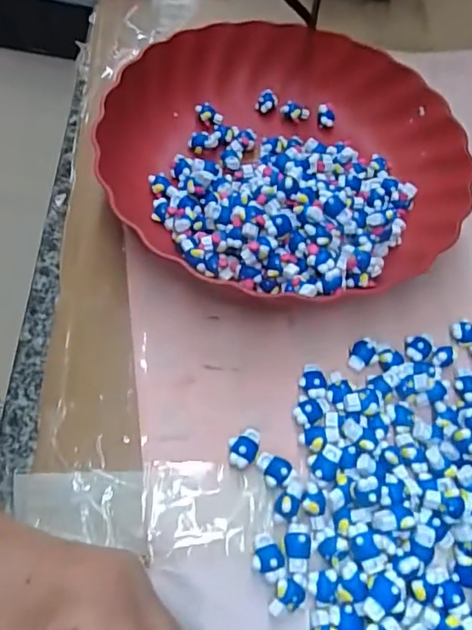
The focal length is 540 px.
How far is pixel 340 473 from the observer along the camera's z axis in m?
0.287

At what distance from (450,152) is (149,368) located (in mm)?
256

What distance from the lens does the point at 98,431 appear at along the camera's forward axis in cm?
29.8

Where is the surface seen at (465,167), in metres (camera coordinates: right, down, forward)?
(0.152, -0.098, 0.363)

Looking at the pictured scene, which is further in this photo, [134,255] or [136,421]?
[134,255]

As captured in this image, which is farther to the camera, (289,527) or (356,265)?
(356,265)

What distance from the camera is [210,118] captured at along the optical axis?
0.418 m

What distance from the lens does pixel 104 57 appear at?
17.80 inches

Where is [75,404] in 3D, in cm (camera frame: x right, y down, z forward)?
(-9.0, 5.0, 30.3)

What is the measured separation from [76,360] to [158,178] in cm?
13.8

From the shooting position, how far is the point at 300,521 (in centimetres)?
27.5

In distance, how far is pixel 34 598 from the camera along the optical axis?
0.658 feet

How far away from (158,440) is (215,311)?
8.7 cm

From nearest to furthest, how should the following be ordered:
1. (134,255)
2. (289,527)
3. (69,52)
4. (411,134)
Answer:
(289,527) < (134,255) < (411,134) < (69,52)

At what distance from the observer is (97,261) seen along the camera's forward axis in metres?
0.360

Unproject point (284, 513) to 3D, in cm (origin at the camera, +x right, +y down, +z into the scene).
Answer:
(2.4, 9.9, 27.5)

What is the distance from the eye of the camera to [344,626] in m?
0.253

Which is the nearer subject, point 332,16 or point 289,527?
point 289,527

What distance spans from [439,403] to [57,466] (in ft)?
0.700

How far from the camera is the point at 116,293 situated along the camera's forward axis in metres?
0.346

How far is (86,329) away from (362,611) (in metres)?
0.211

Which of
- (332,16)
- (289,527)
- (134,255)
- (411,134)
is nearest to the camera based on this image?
(289,527)

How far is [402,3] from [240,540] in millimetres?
518
